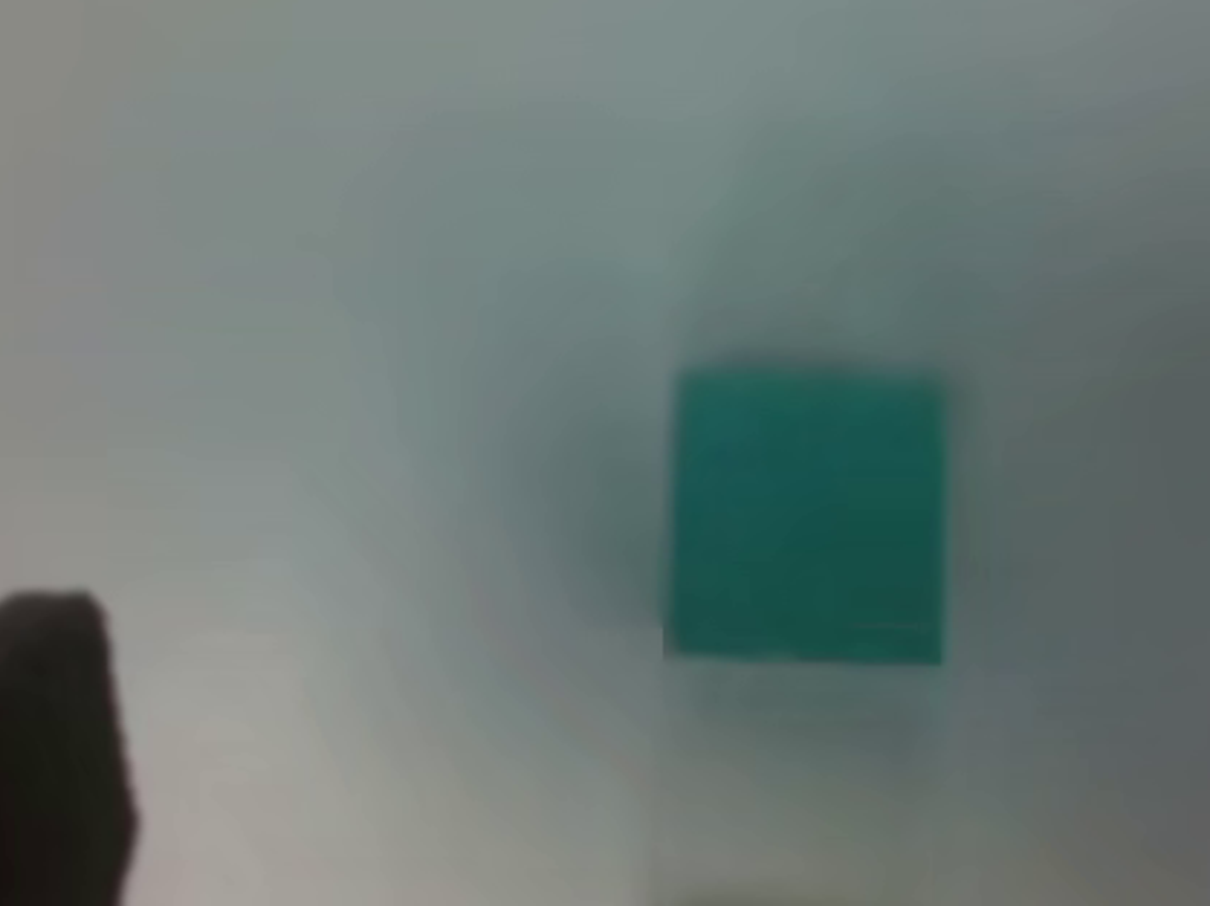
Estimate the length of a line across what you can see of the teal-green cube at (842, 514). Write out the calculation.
True size ~ 4.0 cm
Edge pixels: (671, 510), (946, 518)
Apparent size = sqrt((946 - 671)**2 + (518 - 510)**2) = 275 px
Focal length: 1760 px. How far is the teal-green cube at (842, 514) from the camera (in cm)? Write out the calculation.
Depth = focal length * true size / apparent size = 1760 * 4.0 / 275 = 25.6 cm
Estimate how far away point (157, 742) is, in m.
0.281
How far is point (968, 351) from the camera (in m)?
0.299
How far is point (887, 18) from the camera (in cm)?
31.0
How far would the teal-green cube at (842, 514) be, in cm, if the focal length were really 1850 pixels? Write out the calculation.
Depth = focal length * true size / apparent size = 1850 * 4.0 / 275 = 26.9 cm
